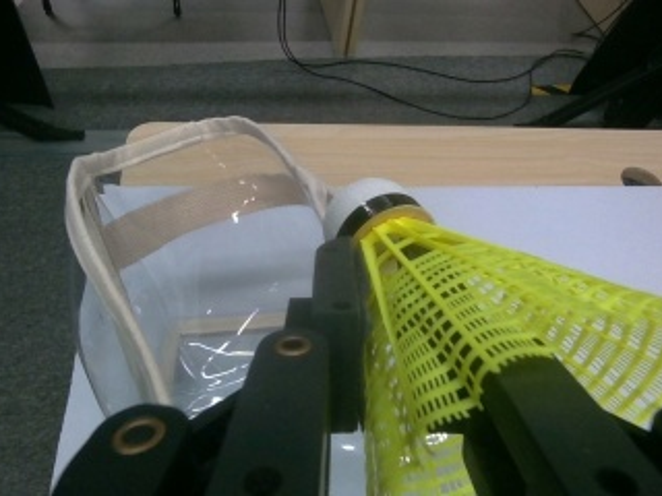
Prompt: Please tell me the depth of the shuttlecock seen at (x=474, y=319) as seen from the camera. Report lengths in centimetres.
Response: About 7.8 cm.

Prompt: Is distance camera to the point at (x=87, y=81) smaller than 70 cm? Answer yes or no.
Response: no

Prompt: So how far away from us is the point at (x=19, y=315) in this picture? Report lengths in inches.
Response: It's about 39.3 in away.

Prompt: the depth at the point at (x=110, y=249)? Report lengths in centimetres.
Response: Around 22.2 cm.

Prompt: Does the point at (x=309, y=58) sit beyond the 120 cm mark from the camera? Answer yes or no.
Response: yes

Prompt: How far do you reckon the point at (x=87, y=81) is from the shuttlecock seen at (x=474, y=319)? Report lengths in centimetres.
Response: About 160.6 cm, straight-line.

